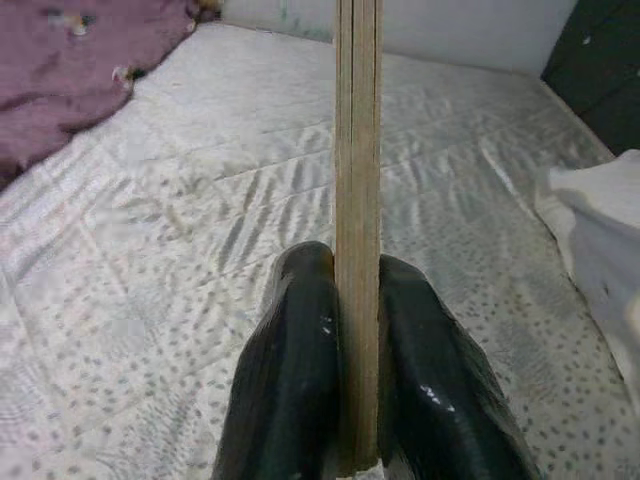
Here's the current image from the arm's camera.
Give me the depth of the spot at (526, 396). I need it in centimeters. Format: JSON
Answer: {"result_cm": 44.6}
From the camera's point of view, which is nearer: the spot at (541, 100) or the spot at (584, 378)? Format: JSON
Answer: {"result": "spot at (584, 378)"}
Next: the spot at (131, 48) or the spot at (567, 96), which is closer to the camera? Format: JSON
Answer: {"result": "spot at (131, 48)"}
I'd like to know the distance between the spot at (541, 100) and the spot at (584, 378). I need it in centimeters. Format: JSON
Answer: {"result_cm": 94.6}
